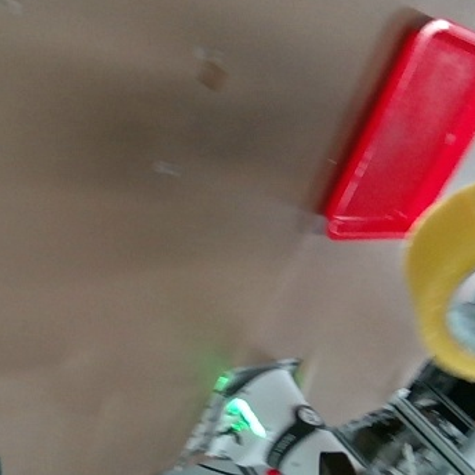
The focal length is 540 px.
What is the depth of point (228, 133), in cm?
64.1
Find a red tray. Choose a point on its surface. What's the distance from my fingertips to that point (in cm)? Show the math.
Where the fingertips would meet: at (164, 463), depth: about 16.4 cm
Red tray: at (449, 75), depth: about 80.9 cm
Forward = object depth - fingertip depth = 80.9 - 16.4 = 64.5 cm
Right of the fingertips: about 39.4 cm
Down from the fingertips: about -34.6 cm
Distance = sqrt(forward^2 + right^2 + down^2) = sqrt(64.5^2 + 39.4^2 + (-34.6)^2) = 83.1 cm
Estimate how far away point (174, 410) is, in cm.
94.5
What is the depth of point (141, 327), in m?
0.764
